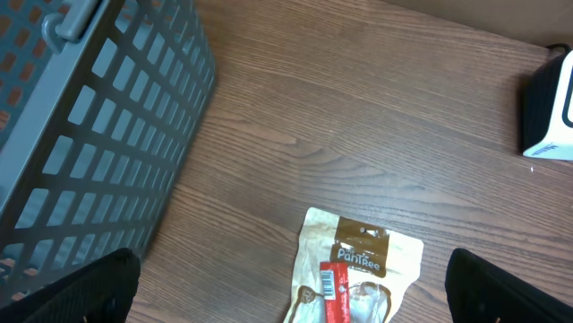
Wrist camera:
The snack bag @ x=379, y=254 stays where it is. Does the grey basket @ x=96, y=148 need to be moved left or right to reach it? Format: JSON
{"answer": "right"}

Depth from the camera, the grey basket @ x=96, y=148 as reference: is the snack bag @ x=379, y=254 farther or closer? Format: JSON
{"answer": "farther"}

Looking at the picture, is the grey basket @ x=96, y=148 down or up from the snack bag @ x=379, y=254? Just say which. Format: JSON
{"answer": "up"}

